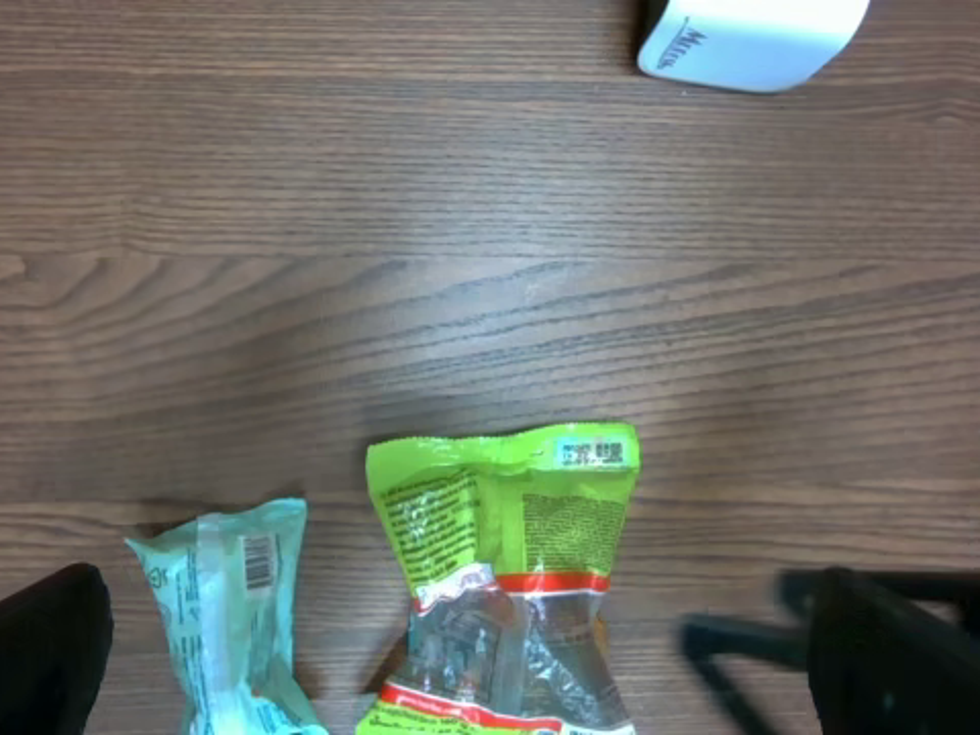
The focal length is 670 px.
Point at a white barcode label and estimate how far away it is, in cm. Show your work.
Location: (258, 544)
Edges: (259, 535), (259, 593)
Size in the image = 593 - 535 = 58 px
Physical size ≈ 2.6 cm
Distance from the camera = focal length × physical size / size in the image = 670 × 2.6 / 58 = 30.0 cm
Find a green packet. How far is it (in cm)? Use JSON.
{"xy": [217, 562], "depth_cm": 30.9}
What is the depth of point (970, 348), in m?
0.371
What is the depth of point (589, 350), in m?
0.351
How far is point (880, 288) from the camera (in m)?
0.364
